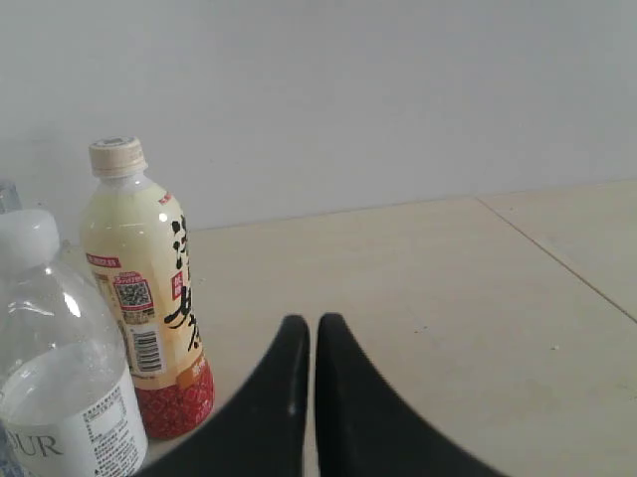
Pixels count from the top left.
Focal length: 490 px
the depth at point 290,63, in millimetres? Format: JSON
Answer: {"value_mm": 615}
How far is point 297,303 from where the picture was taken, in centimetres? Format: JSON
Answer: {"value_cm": 50.6}
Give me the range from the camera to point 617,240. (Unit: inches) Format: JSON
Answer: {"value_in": 23.3}
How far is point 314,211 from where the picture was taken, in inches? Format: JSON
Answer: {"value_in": 27.9}
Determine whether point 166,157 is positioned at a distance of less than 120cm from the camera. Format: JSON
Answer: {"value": true}
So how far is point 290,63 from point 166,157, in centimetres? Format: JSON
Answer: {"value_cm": 20.0}
